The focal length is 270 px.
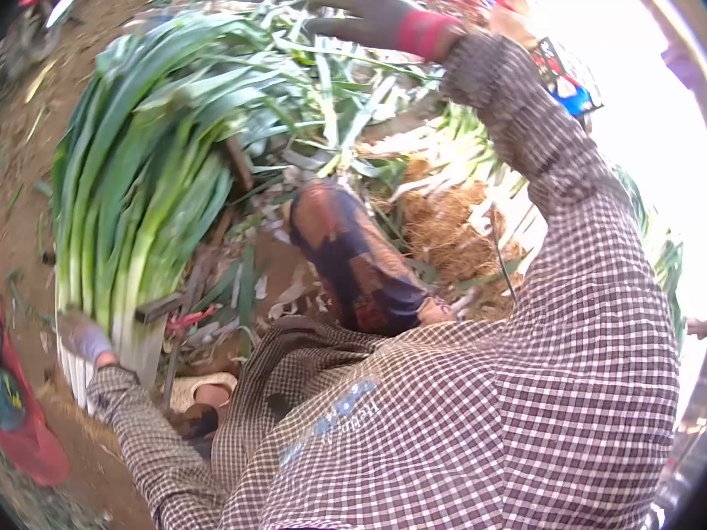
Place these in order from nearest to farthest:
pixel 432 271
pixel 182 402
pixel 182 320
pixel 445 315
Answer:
pixel 445 315 < pixel 182 320 < pixel 182 402 < pixel 432 271

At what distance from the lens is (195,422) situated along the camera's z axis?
0.44m

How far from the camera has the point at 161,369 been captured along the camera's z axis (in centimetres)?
67.0

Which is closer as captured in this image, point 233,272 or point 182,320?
point 182,320

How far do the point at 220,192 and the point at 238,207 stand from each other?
0.26 m

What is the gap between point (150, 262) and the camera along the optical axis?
0.34m

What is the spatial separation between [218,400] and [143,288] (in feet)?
1.42

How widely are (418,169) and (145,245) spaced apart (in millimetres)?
723

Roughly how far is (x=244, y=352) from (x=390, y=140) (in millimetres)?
837

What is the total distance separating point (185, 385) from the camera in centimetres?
63.6

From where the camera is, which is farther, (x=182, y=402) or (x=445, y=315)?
(x=182, y=402)

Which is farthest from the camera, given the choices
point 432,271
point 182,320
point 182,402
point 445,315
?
point 432,271

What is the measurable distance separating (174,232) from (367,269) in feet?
1.03

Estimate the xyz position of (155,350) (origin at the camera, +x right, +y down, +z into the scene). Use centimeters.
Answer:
(-44.5, 19.3, 47.0)

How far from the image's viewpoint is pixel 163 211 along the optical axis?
0.31m

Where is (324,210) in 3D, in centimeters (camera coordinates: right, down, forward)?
(-3.8, -7.2, 35.4)

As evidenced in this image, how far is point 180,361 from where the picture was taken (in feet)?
2.07

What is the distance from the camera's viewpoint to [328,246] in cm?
36.5

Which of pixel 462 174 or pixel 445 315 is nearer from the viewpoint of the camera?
pixel 445 315

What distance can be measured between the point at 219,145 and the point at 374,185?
497mm

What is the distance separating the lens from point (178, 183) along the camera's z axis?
1.004ft

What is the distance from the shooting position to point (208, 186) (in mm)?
412

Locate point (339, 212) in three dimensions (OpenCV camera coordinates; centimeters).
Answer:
(-1.9, -7.0, 35.8)
